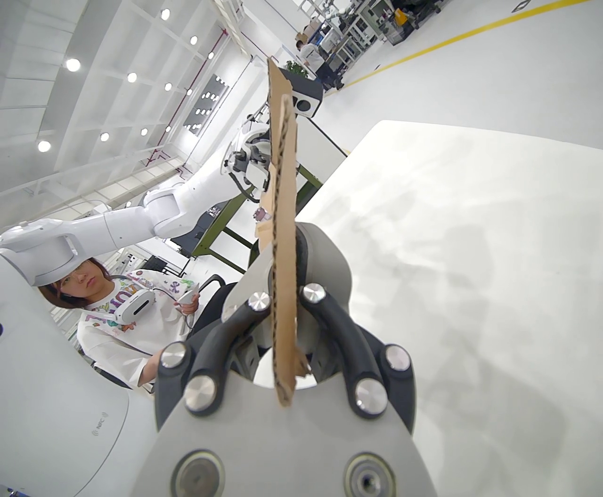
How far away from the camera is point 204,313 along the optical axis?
822mm

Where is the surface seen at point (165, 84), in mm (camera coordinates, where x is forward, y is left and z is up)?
(5511, 3305, 3869)

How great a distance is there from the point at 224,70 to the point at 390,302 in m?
7.386

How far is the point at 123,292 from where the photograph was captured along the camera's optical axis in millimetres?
849

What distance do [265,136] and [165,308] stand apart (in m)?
0.854

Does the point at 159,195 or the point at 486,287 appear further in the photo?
the point at 159,195

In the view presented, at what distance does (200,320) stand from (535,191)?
92.7 cm

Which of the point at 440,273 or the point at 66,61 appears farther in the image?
the point at 66,61

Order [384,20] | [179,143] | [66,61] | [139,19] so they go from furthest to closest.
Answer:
[179,143] > [139,19] > [66,61] > [384,20]

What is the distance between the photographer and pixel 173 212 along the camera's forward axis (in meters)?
0.510

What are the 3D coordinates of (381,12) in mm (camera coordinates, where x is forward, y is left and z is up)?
(2743, -1144, 2963)

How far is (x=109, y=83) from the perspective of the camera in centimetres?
414.1

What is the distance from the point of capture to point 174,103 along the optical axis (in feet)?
20.107

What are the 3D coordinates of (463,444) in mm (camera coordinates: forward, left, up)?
(151, -128, -158)

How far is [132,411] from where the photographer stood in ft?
1.317

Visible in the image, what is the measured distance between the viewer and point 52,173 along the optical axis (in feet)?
13.828

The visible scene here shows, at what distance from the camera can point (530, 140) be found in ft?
0.770

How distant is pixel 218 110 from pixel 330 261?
708.8 centimetres

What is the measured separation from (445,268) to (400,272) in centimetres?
5.8

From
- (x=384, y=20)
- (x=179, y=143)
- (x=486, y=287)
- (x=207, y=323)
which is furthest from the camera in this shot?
(x=179, y=143)

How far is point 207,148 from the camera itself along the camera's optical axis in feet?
20.245

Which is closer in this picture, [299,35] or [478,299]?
[478,299]

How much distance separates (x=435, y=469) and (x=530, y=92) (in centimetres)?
154.8
